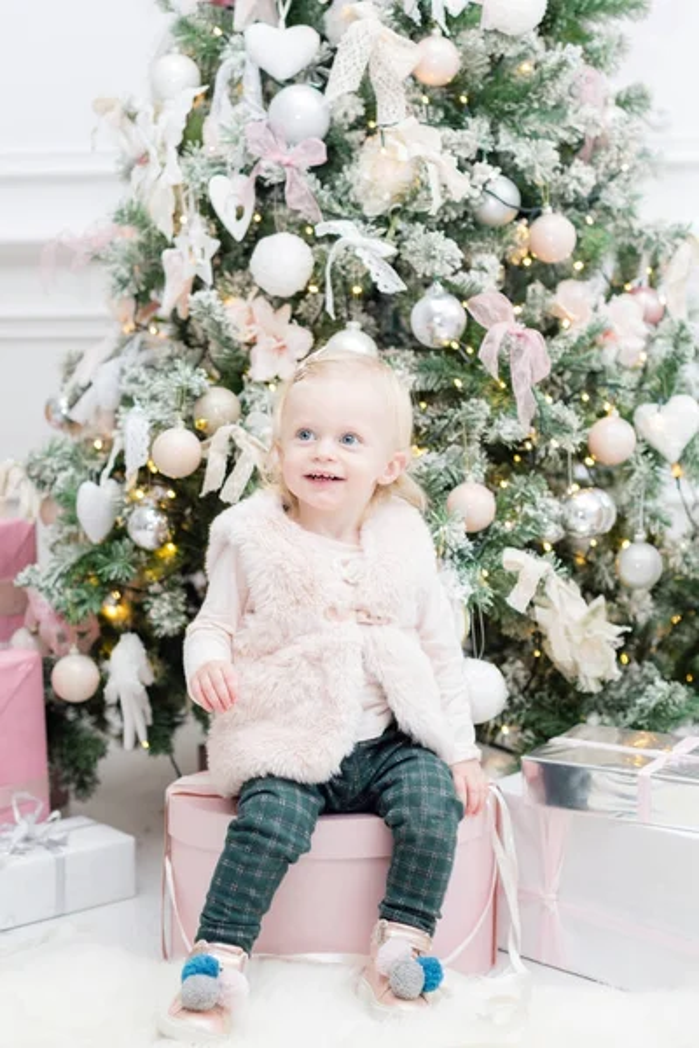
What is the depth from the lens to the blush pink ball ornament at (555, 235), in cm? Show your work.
Opposite edges: (552, 212), (552, 264)
Real size across the line of sight ≈ 7.1 cm
Size in the image = 264 - 212 = 52 px
Focal length ≈ 1270 px
Distance = focal length × real size / size in the image = 1270 × 7.1 / 52 = 173.4 cm
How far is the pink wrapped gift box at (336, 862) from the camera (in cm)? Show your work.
Opposite edges: (164, 864), (498, 881)
Real size across the line of sight ≈ 36.1 cm
Size in the image = √((498 - 164)² + (881 - 864)²) = 334 px
Distance = focal length × real size / size in the image = 1270 × 36.1 / 334 = 137.3 cm
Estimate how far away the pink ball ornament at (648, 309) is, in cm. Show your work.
Opposite edges: (640, 288), (656, 325)
Real size across the line of sight ≈ 6.0 cm
Size in the image = √((656 - 640)² + (325 - 288)²) = 40 px
Distance = focal length × real size / size in the image = 1270 × 6.0 / 40 = 190.5 cm
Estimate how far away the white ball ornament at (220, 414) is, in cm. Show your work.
Opposite edges: (211, 386), (210, 435)
Real size across the line of sight ≈ 6.6 cm
Size in the image = √((211 - 210)² + (435 - 386)²) = 49 px
Distance = focal length × real size / size in the image = 1270 × 6.6 / 49 = 171.1 cm
